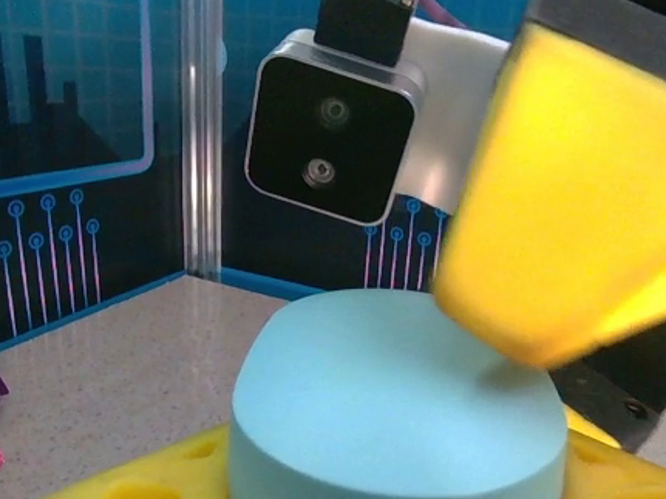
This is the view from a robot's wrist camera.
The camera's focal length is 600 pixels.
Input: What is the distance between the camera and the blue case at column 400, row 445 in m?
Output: 0.058 m.
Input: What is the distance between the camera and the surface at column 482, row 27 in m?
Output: 0.647 m.
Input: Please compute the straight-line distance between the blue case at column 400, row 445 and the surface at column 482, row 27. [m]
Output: 0.665 m.
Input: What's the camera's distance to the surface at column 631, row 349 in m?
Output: 0.135 m.
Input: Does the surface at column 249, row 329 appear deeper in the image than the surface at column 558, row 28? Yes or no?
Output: Yes.
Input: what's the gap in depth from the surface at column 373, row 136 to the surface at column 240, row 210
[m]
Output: 0.708 m.
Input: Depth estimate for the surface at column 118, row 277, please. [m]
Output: 0.783 m.
